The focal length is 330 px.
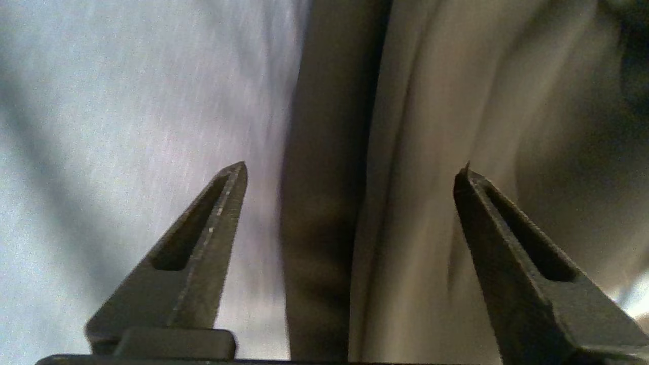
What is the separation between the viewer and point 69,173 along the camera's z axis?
116 mm

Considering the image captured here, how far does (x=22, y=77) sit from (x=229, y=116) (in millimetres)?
66

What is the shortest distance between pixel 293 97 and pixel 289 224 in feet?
0.199

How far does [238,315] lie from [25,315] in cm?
8.5

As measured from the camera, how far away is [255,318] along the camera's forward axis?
17.7 centimetres

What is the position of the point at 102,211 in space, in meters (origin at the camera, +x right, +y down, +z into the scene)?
(-0.084, 0.010, 0.124)

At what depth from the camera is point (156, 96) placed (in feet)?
0.409

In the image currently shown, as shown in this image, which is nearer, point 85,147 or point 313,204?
point 85,147

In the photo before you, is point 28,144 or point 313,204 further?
point 313,204

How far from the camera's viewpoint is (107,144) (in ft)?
0.392

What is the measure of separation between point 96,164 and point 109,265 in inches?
1.71

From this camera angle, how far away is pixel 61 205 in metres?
0.117

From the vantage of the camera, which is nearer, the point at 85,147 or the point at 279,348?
the point at 85,147

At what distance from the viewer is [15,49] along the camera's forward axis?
0.100 meters

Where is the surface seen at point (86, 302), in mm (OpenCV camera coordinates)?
(-98, 48, 135)

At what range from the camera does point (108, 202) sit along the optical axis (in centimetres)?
12.5

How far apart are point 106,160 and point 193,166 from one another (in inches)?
1.23

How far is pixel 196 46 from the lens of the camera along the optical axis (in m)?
0.126

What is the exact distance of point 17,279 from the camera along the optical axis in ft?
0.389

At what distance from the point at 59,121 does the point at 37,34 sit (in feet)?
0.088

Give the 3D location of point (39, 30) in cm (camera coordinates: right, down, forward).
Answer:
(-8.8, -4.8, 10.1)
